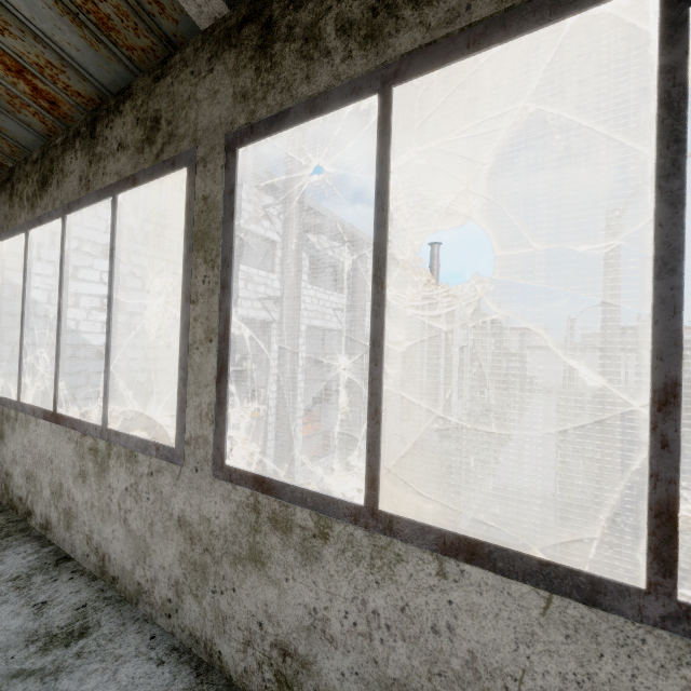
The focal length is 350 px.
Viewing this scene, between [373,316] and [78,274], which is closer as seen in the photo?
[373,316]

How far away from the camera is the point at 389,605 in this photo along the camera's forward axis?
108 cm

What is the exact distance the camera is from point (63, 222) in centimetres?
244

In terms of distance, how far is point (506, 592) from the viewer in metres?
0.91

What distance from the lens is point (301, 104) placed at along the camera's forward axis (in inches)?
52.5

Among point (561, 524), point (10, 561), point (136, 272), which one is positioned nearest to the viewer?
point (10, 561)

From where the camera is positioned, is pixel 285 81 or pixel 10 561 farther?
pixel 10 561

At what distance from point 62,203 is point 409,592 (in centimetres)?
316

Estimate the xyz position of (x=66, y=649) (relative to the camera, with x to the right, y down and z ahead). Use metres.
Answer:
(-1.25, 1.36, 1.55)

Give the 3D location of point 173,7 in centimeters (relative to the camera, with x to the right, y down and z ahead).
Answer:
(-80, -157, 161)

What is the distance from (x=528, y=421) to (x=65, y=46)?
3688 centimetres

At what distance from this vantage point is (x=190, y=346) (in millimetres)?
1639

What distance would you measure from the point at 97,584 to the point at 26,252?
2.56 m

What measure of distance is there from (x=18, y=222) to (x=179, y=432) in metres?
2.73

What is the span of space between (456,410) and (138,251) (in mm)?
28949

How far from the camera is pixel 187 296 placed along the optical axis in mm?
1666

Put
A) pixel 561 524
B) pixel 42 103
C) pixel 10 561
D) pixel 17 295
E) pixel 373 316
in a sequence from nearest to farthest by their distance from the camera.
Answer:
pixel 373 316 → pixel 10 561 → pixel 42 103 → pixel 17 295 → pixel 561 524

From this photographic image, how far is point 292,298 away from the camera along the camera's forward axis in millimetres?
9867

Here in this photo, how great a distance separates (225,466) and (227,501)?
142 mm

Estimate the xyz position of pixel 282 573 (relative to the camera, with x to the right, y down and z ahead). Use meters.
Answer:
(-0.24, 0.86, 1.30)

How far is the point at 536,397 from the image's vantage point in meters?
51.0

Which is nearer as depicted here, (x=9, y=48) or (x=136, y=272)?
(x=9, y=48)

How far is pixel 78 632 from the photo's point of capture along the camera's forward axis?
164 centimetres
